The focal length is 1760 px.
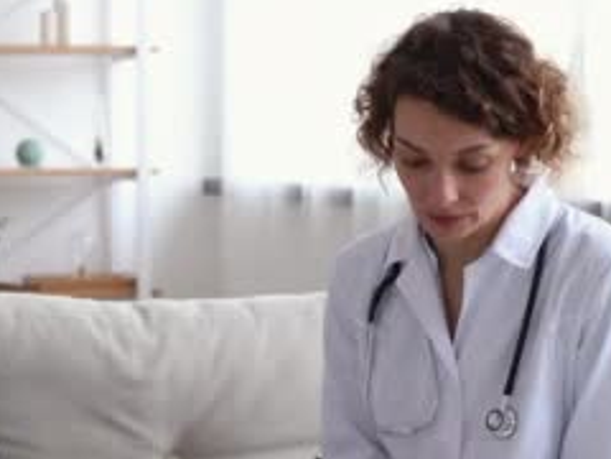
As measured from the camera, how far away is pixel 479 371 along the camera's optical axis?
6.70 ft

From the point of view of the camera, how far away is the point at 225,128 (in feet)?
20.8

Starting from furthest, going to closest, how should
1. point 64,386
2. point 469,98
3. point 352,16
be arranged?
1. point 352,16
2. point 64,386
3. point 469,98

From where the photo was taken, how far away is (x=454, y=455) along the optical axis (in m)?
2.04

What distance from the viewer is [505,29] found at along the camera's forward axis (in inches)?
79.4

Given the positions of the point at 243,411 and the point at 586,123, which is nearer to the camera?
the point at 586,123

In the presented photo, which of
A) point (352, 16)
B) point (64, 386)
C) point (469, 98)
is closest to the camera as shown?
point (469, 98)

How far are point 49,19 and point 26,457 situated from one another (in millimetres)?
3802

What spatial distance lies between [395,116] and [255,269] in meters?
4.18

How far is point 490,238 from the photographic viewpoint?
2082 mm

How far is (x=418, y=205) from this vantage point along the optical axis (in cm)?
201

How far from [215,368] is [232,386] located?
4 cm

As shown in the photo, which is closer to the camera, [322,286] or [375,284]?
[375,284]

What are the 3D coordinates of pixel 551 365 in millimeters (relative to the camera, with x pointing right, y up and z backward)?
(276, -153, -1998)

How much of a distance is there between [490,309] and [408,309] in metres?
0.11

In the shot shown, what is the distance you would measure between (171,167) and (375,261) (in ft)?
14.4

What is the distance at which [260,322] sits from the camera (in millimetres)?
2588

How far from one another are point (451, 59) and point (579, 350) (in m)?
0.35

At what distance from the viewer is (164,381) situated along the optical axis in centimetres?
248

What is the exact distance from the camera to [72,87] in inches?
249

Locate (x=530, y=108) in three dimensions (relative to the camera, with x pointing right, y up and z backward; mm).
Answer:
(249, 134, -1983)

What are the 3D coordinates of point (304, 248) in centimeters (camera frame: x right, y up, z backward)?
(0, -6, -580)

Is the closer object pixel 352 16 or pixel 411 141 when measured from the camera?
pixel 411 141
